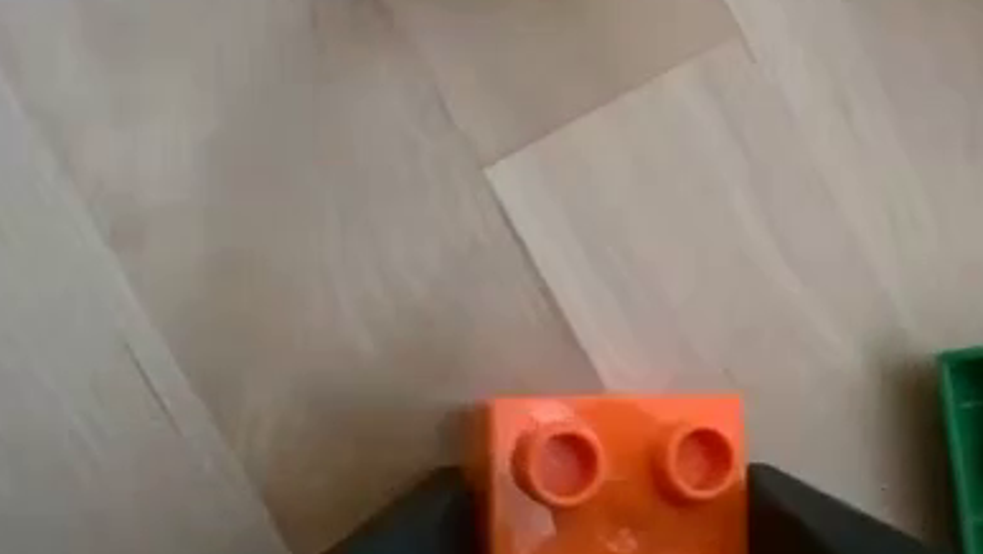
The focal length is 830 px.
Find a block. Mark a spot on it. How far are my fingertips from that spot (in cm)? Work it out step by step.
Where the fingertips would meet: at (593, 519), depth ≈ 10.9 cm
Block: at (615, 532), depth ≈ 9.5 cm
Ahead = object depth − fingertip depth = 9.5 − 10.9 = -1.4 cm
Right of the fingertips ≈ 0.1 cm
Down from the fingertips ≈ -0.1 cm
Straight-line distance = √(ahead² + right² + down²) = √((-1.4)² + 0.1² + (-0.1)²) = 1.4 cm
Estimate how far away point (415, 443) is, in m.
0.110
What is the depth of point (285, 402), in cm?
10.7
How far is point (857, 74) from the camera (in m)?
0.129
